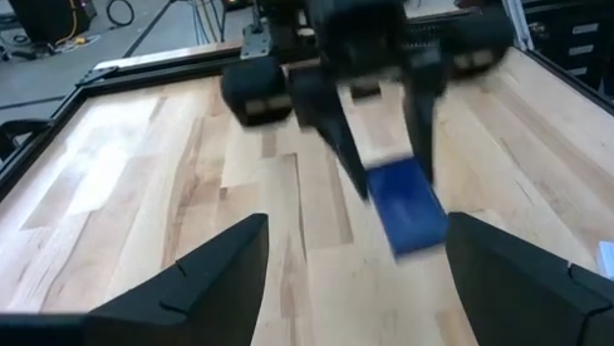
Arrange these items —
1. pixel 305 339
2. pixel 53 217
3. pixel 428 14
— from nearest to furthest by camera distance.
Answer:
pixel 305 339 → pixel 53 217 → pixel 428 14

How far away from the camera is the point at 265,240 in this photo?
9.9cm

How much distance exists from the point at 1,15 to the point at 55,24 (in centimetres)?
100.5

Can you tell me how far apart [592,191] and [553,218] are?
0.054 metres

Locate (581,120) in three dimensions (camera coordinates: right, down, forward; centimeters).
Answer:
(31.1, -5.9, 44.2)

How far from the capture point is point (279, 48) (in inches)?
27.75

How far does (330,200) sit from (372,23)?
22.0cm

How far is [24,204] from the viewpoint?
48.4cm

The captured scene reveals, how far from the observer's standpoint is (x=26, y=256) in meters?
0.412

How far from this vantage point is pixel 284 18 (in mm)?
680

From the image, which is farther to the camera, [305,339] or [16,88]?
[16,88]

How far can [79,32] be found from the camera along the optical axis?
3.958 m

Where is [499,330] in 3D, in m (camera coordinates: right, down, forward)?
(0.039, 0.031, 0.081)

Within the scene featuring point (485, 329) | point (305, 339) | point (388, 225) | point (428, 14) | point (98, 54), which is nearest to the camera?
point (485, 329)

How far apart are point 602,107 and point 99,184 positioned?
1.964 feet

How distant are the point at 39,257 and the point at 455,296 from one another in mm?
388

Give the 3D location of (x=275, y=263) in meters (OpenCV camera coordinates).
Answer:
(-0.027, 0.077, 0.354)

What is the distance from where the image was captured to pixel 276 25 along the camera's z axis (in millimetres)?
687

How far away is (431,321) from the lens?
0.289 meters

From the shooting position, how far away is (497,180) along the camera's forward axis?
0.390 meters

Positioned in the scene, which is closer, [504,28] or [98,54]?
[504,28]

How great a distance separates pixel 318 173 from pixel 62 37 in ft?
13.963

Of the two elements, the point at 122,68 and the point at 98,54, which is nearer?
the point at 122,68
